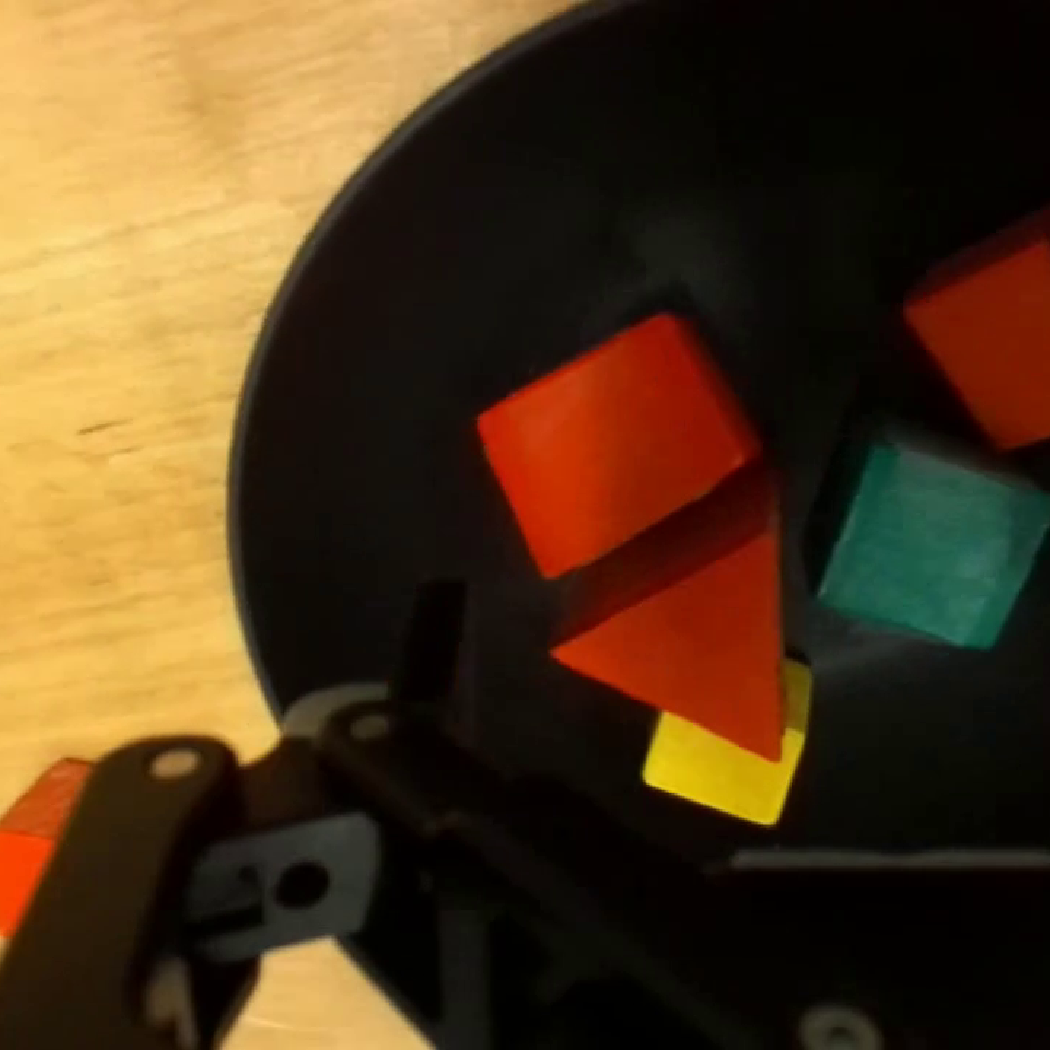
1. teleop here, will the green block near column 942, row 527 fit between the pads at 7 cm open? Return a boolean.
True
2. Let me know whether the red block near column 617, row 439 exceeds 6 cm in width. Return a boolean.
False
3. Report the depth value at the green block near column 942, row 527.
Approx. 18.5 cm
